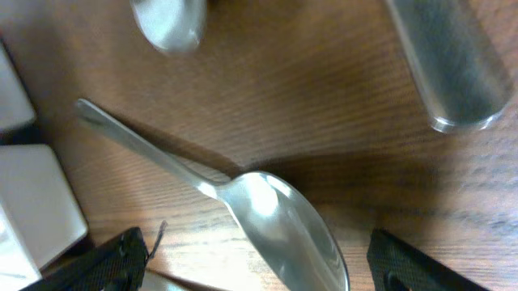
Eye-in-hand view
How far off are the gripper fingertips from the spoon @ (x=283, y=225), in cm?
about 1.8 centimeters
